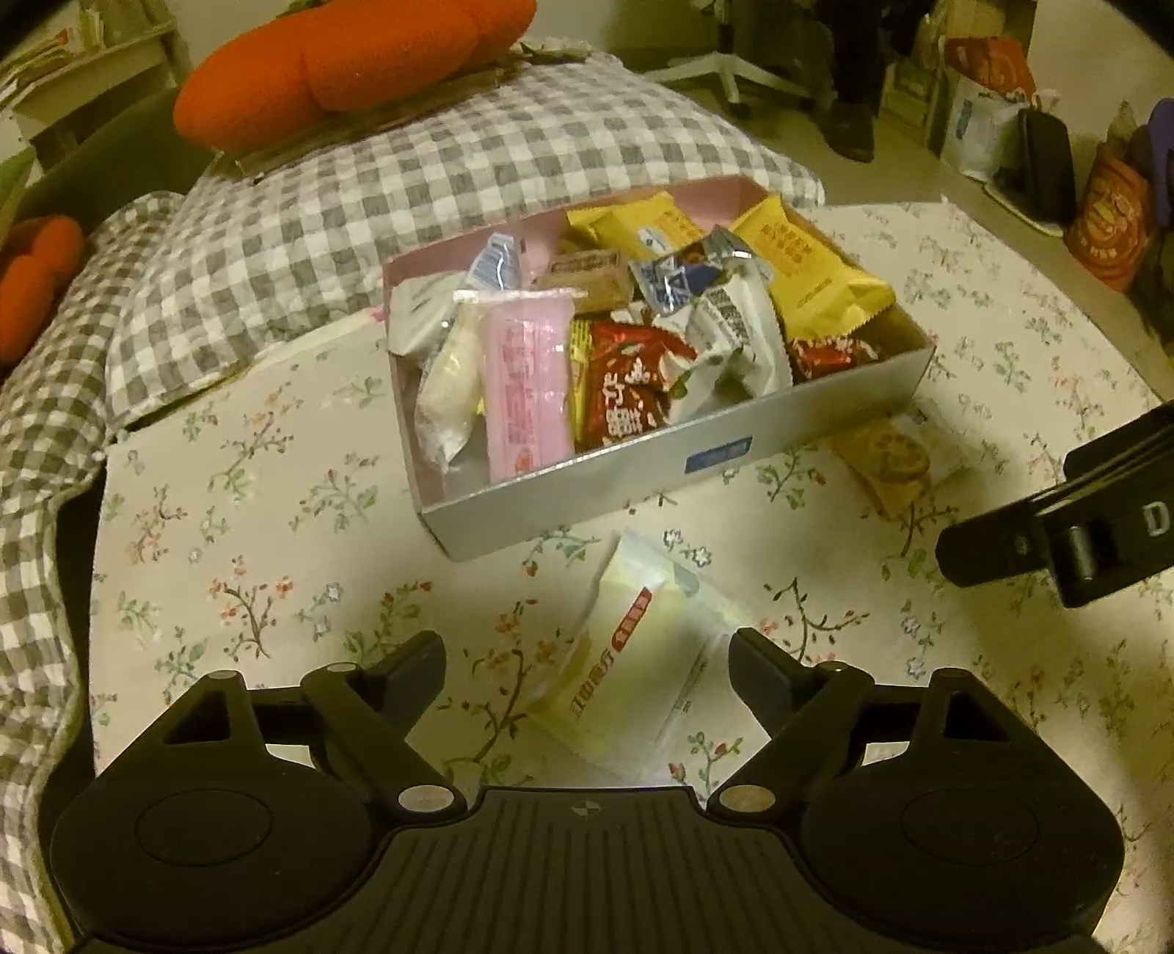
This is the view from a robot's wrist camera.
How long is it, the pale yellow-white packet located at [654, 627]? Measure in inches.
about 3.3 inches

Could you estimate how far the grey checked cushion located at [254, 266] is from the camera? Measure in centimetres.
about 29.3 centimetres

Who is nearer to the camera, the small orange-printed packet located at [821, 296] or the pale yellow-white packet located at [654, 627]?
the pale yellow-white packet

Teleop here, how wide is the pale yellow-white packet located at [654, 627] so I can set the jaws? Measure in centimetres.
about 4.9 centimetres

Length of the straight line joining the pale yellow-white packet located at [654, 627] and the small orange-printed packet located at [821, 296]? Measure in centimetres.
about 18.7 centimetres

